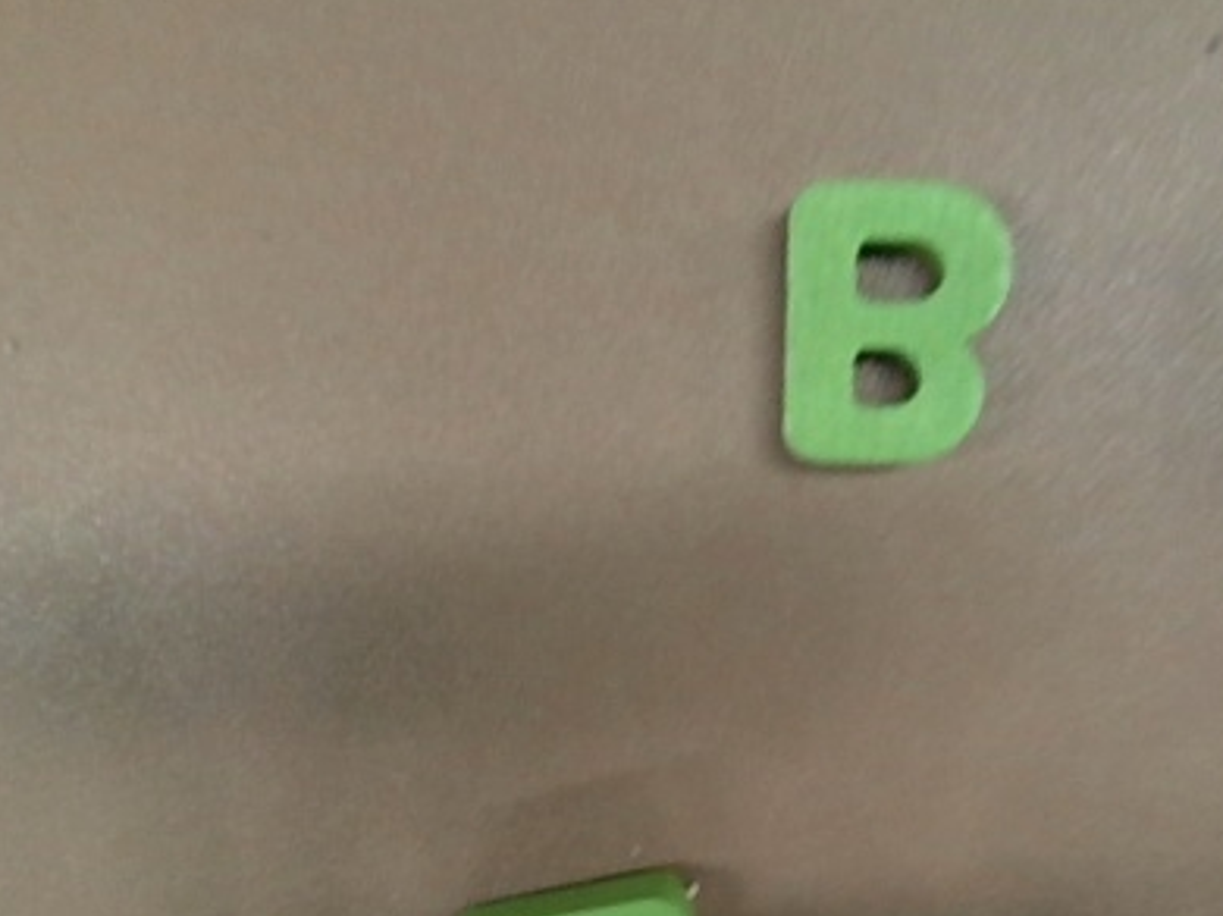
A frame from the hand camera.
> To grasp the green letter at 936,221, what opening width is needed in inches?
roughly 0.9 inches
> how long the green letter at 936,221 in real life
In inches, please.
roughly 1.2 inches
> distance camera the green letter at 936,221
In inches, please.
roughly 5.3 inches
